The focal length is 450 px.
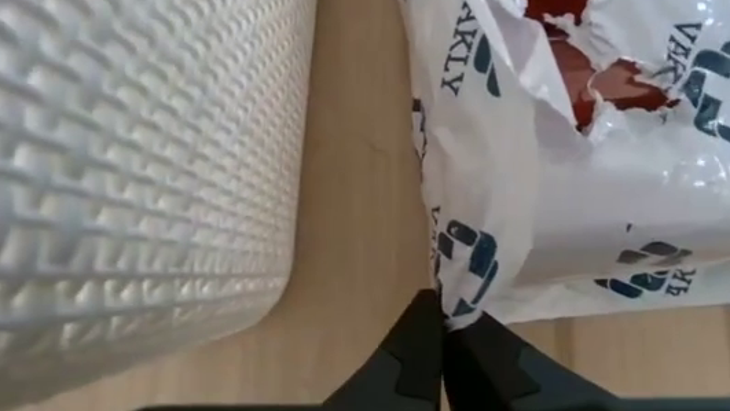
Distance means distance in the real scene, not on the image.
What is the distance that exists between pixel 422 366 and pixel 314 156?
0.315 feet

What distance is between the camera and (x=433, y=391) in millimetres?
60

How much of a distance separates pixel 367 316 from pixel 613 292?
2.85 inches

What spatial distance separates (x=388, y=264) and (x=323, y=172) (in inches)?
1.46

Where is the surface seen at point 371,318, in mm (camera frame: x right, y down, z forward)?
(2, 34, 134)

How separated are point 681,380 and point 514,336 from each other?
0.083 meters

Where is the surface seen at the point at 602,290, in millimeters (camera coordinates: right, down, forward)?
(69, 25, 123)

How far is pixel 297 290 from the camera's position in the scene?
0.140 metres

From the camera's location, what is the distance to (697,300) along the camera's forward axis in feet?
0.395

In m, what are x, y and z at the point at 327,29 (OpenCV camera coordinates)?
(-0.013, -0.061, 0.159)

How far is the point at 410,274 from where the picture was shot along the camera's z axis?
0.445 feet

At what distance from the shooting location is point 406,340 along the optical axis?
76mm

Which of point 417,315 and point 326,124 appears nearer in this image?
point 417,315

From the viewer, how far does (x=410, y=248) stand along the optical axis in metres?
0.137

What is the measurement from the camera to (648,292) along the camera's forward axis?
0.401ft

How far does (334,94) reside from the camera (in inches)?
6.03

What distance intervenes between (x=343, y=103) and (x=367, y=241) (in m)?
0.048

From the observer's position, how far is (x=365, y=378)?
0.207 feet

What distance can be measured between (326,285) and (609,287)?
0.084 metres

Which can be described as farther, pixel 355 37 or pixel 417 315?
pixel 355 37
